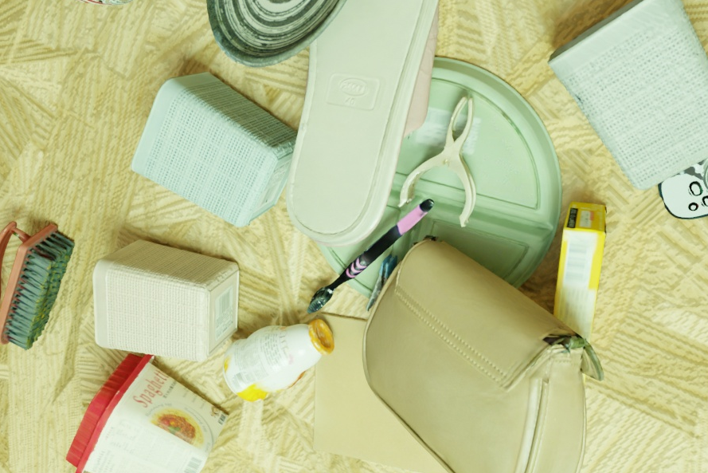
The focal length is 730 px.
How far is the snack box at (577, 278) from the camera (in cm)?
57.9
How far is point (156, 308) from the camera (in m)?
0.657
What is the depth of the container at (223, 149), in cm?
63.7
